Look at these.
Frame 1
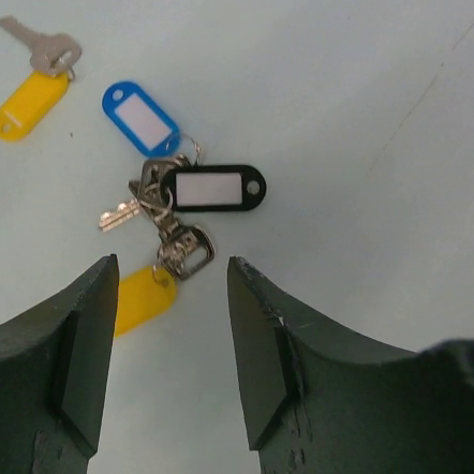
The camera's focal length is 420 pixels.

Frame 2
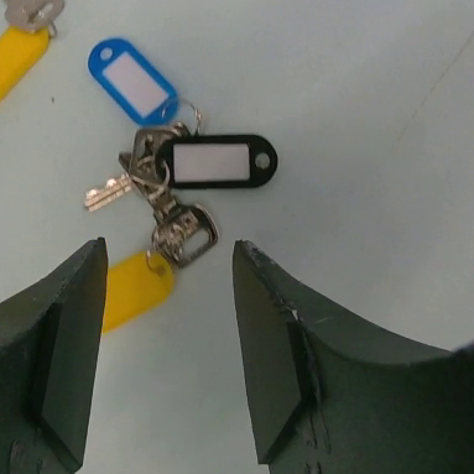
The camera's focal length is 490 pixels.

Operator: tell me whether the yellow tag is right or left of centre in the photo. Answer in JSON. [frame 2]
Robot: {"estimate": "left"}
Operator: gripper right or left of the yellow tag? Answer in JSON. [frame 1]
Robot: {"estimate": "right"}
